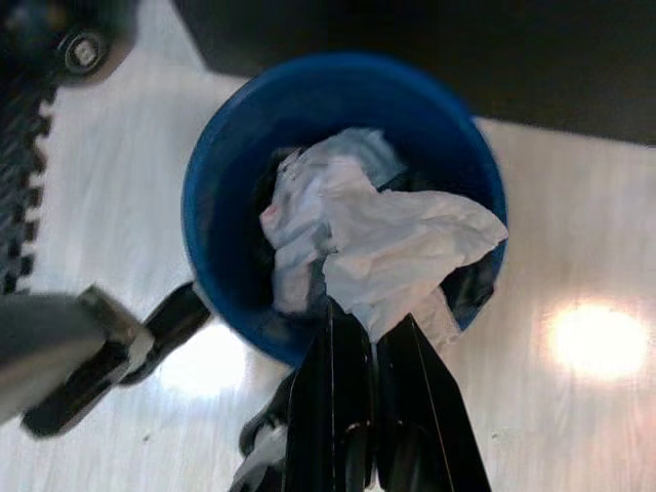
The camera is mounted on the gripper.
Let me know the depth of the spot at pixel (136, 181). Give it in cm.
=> 59.5 cm
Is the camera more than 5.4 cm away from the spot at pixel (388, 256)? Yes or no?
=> yes
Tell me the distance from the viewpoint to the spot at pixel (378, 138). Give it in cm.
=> 49.0 cm
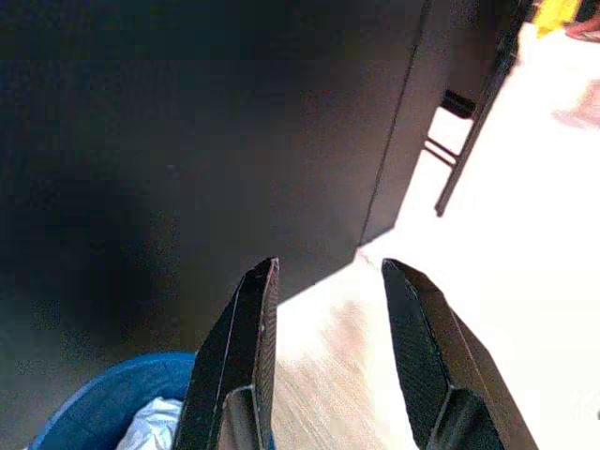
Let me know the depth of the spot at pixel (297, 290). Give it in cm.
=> 84.7 cm
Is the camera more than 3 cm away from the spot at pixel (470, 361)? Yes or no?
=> yes
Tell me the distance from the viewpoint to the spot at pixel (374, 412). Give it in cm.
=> 70.0 cm
